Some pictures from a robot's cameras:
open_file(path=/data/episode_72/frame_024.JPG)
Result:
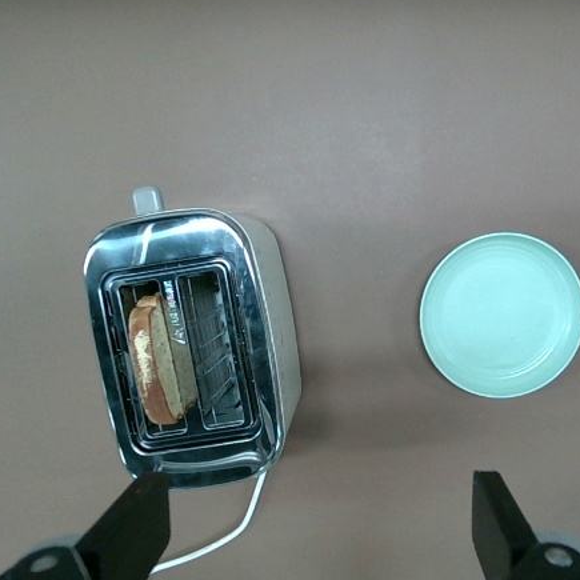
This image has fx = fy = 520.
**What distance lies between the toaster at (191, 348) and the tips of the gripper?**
32.5 cm

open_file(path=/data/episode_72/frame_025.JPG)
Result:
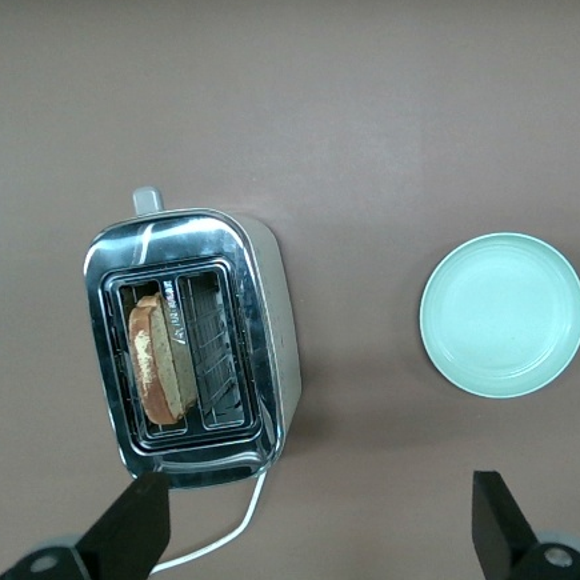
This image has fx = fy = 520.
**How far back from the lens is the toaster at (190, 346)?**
45.8 cm

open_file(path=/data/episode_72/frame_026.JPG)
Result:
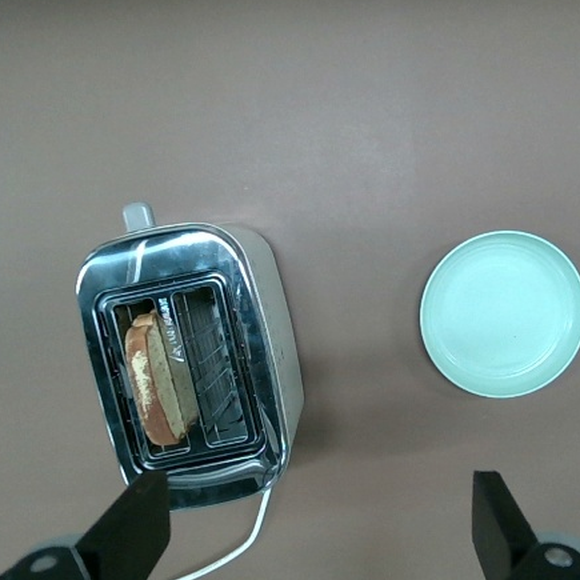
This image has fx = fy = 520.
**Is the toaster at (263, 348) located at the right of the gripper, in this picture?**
Nope

